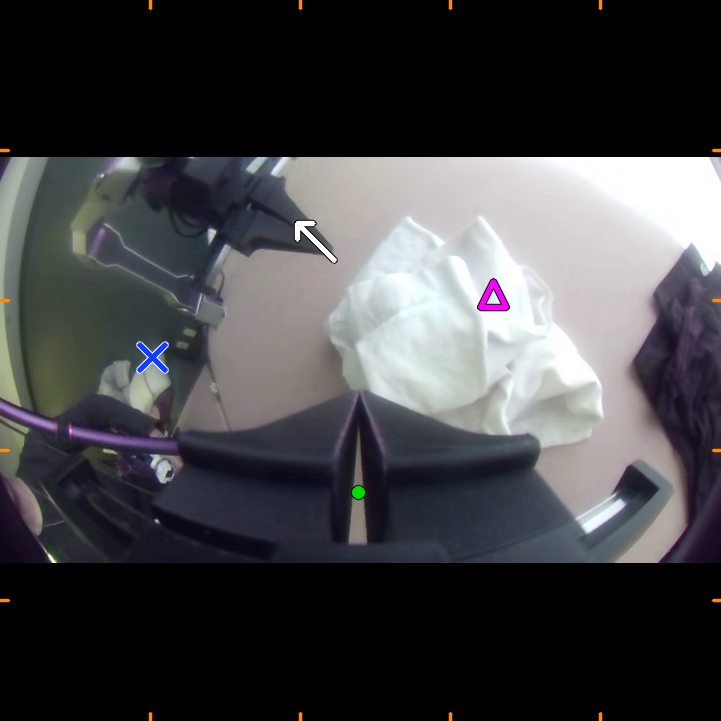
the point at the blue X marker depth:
169.7 centimeters
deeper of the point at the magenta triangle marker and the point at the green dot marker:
the point at the green dot marker
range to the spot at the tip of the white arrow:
19.9 centimeters
